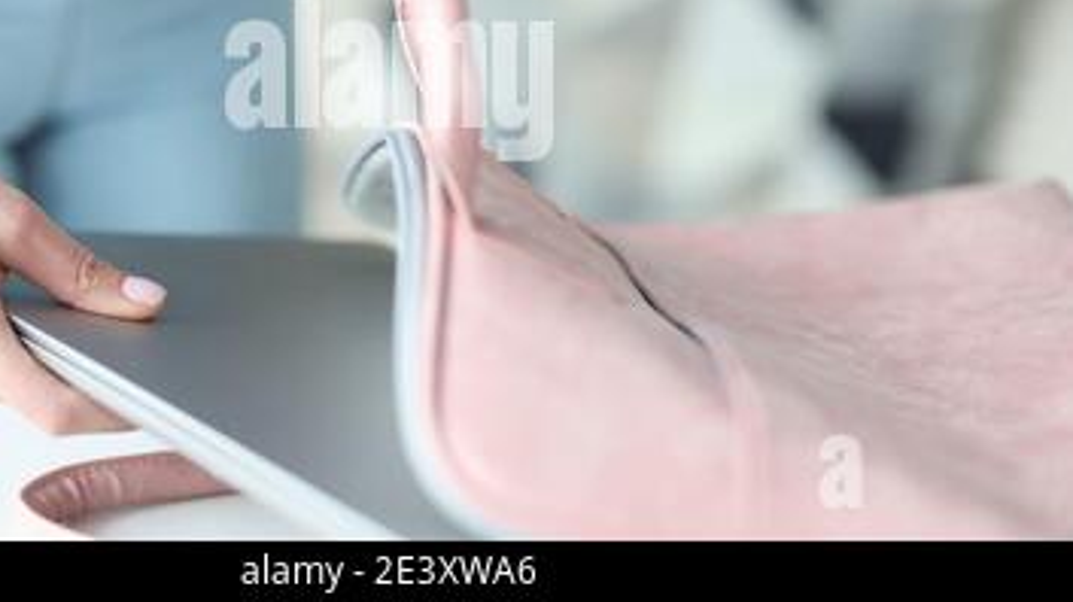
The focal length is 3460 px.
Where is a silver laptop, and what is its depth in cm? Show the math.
Location: (259, 372)
Edge pixels: (16, 287), (460, 530)
Apparent size = sqrt((460 - 16)**2 + (530 - 287)**2) = 506 px
Physical size ~ 16.0 cm
Depth = focal length * physical size / apparent size = 3460 * 16.0 / 506 = 109.4 cm
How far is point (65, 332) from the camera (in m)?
1.12
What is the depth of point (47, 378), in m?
1.13
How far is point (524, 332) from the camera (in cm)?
95.7
